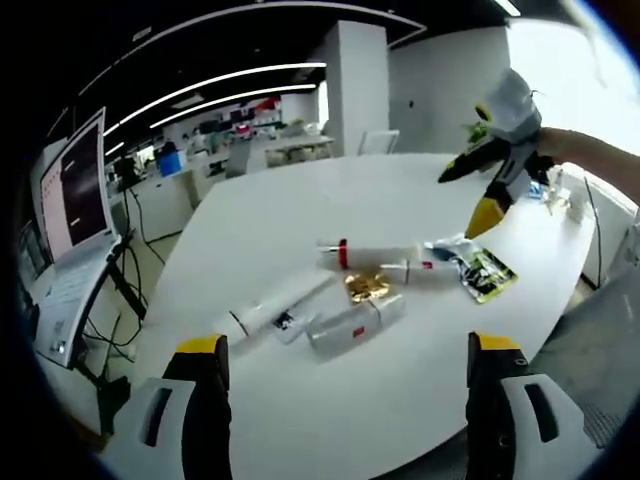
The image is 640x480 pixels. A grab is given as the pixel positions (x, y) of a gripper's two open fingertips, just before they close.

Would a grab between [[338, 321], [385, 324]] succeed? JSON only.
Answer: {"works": false, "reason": "too_narrow"}

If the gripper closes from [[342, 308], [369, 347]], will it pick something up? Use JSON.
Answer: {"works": true}

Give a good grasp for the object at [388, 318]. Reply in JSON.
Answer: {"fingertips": [[352, 304], [371, 344]]}

